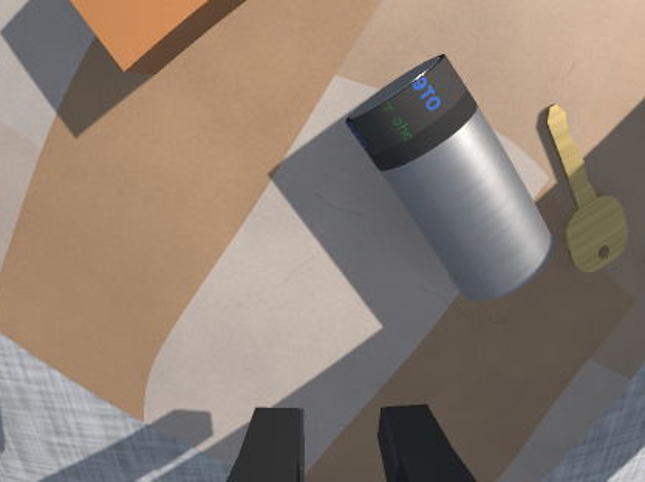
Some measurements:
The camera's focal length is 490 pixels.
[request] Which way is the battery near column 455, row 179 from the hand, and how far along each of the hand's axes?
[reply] Right: 0.8 inches, up: 2.2 inches, forward: 0.1 inches.
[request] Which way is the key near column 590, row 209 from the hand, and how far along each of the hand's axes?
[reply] Right: 2.7 inches, up: 1.7 inches, forward: 1.0 inches.
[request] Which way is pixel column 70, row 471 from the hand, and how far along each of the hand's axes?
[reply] Left: 3.6 inches, down: 2.2 inches, forward: 1.1 inches.
